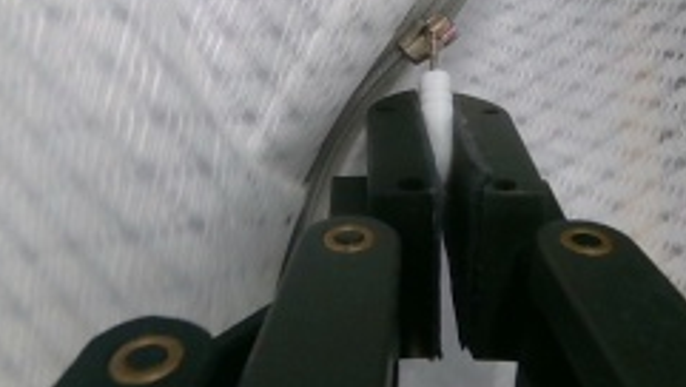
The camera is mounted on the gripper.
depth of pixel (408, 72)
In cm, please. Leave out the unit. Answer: 14.5
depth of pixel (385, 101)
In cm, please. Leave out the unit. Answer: 12.3
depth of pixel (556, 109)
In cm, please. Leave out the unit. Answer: 16.1
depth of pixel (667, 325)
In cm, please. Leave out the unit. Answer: 5.9
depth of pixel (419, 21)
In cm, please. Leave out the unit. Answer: 14.1
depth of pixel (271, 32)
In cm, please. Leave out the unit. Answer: 15.1
